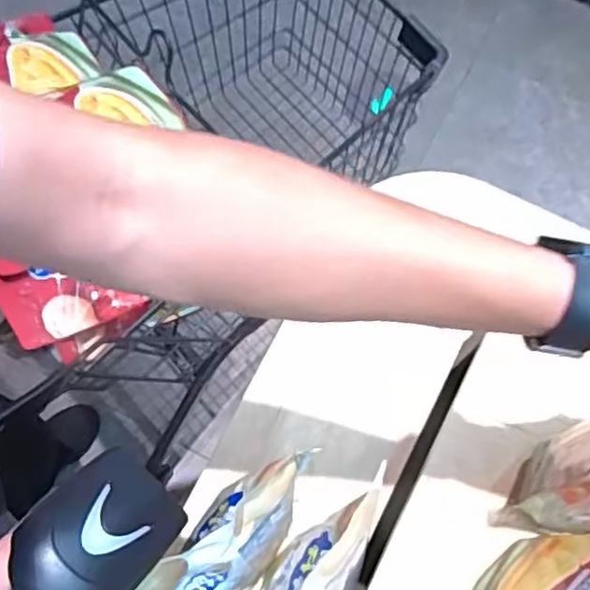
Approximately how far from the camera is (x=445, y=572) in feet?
2.03

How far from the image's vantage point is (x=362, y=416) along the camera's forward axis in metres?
0.80

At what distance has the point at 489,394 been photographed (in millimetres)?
683

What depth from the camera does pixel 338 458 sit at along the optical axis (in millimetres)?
788

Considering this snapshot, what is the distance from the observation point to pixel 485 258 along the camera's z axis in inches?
12.84

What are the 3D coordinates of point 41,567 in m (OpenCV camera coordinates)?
(-0.132, 0.142, 0.332)

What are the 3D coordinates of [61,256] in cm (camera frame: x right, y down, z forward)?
(-10.1, -1.4, 29.7)

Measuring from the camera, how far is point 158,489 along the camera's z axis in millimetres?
392

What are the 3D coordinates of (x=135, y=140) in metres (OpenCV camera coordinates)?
(-0.068, -0.062, 0.302)

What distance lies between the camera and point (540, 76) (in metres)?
1.96

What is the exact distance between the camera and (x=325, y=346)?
0.83 meters

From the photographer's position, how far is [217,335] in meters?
1.09
